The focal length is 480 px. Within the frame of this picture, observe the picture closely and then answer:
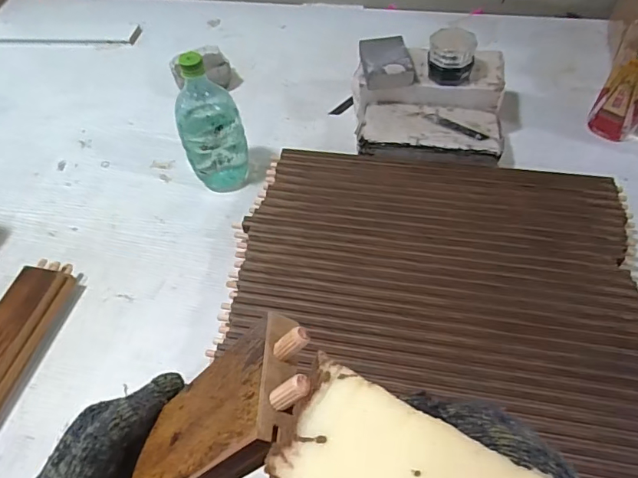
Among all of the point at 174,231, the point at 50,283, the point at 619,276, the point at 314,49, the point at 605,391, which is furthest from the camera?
the point at 314,49

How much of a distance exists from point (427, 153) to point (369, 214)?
0.142 metres

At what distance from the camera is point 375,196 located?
0.653 meters

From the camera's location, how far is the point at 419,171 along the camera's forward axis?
2.238 feet

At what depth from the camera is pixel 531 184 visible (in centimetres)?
64.2

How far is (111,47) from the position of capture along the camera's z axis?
3.394ft

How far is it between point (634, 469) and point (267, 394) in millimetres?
435

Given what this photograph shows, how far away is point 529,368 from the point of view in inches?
19.68

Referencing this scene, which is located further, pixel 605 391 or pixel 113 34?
pixel 113 34

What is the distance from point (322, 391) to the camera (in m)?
0.168

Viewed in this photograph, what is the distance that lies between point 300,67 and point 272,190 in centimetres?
40.4

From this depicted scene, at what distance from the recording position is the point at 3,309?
0.590 metres

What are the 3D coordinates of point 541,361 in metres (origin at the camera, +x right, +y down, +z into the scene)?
(0.233, 0.129, 0.502)

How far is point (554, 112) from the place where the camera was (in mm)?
822

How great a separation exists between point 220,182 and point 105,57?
49.5 centimetres

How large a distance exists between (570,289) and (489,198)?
0.156m

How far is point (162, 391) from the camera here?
26.1 centimetres

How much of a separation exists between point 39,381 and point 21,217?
286 millimetres

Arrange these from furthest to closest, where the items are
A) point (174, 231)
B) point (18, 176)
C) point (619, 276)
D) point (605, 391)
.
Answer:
point (18, 176)
point (174, 231)
point (619, 276)
point (605, 391)

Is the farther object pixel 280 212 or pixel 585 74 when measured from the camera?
pixel 585 74

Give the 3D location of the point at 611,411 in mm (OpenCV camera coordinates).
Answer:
(285, 168, 468)

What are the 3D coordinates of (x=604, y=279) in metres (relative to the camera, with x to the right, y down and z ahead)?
(0.329, 0.046, 0.553)

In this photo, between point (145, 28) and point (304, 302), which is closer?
point (304, 302)
